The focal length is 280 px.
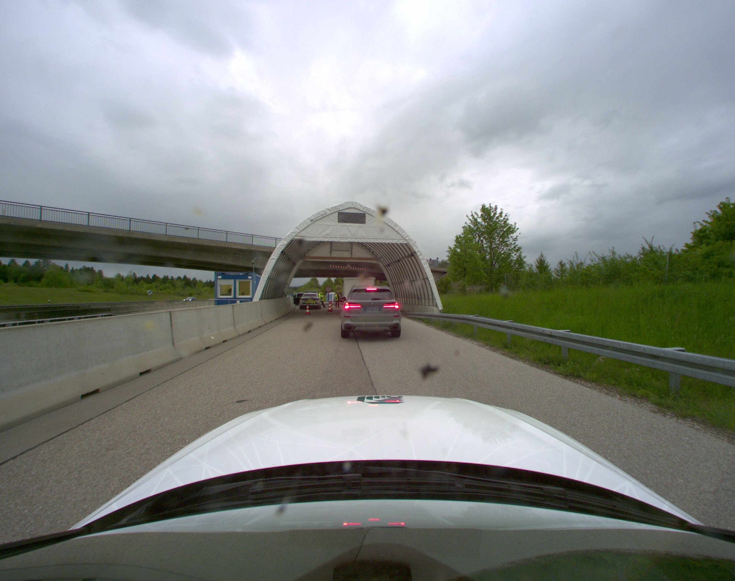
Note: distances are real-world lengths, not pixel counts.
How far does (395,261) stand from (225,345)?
1580 centimetres

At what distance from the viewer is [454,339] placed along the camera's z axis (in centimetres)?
880

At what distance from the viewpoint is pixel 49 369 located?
13.4ft

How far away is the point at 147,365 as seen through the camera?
18.8ft

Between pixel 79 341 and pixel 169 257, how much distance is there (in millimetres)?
28727

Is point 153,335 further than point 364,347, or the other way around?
point 364,347

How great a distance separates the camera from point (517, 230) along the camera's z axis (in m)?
31.3

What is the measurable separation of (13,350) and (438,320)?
1334 centimetres

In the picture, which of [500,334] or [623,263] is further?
[623,263]

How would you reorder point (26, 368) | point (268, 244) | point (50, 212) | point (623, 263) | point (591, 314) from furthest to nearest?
point (268, 244) → point (50, 212) → point (623, 263) → point (591, 314) → point (26, 368)

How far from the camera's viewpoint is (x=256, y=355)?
6.96 metres

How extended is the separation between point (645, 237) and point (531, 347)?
14.7 m

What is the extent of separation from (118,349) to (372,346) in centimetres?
543

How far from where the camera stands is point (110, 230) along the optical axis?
26.2m

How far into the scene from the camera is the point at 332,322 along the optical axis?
14261mm

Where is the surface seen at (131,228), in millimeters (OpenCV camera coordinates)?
(-20345, -5291, 24987)

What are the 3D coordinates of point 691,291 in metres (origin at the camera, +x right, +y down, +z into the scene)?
(8.20, 0.03, 6.86)

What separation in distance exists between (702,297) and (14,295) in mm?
85196

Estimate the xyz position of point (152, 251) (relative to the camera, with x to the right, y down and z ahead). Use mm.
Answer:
(-20278, -3588, 27295)

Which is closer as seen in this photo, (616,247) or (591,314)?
(591,314)

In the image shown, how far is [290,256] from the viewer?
2062 cm

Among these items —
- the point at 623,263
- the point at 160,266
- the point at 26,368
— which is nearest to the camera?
the point at 26,368

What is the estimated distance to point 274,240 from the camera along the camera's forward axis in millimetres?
31881
